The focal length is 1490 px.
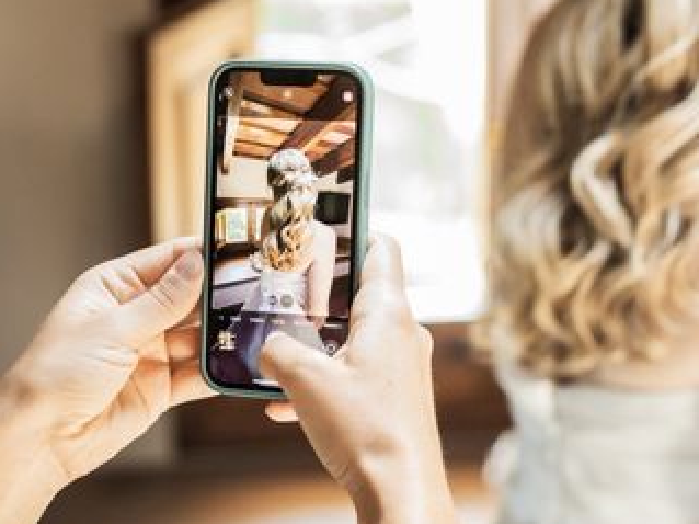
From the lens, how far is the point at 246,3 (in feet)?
8.55

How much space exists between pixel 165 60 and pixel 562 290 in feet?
3.77

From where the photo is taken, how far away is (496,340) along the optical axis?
1552mm

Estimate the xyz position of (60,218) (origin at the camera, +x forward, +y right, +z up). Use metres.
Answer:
(2.76, -0.54, 0.08)

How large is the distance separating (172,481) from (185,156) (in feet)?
2.32

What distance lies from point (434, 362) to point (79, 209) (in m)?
0.73

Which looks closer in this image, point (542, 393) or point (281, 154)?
point (281, 154)

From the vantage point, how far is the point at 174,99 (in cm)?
242

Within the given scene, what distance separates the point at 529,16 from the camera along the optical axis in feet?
8.94

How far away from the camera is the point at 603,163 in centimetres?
136

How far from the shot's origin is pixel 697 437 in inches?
55.6

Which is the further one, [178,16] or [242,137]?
[178,16]

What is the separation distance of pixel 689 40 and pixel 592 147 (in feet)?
0.43

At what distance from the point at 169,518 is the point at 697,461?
1.44m

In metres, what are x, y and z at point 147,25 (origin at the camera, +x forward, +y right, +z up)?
(2.62, -0.36, 0.42)

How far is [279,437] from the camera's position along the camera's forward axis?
292cm

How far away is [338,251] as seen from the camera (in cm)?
88

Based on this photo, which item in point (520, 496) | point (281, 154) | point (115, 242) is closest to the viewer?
point (281, 154)

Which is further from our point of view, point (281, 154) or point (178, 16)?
point (178, 16)

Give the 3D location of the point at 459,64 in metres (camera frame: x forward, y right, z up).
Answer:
(2.72, 0.20, 0.36)

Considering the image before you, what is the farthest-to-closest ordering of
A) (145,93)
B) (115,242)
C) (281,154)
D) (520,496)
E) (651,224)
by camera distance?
(115,242) → (145,93) → (520,496) → (651,224) → (281,154)

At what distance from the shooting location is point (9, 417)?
2.87 feet
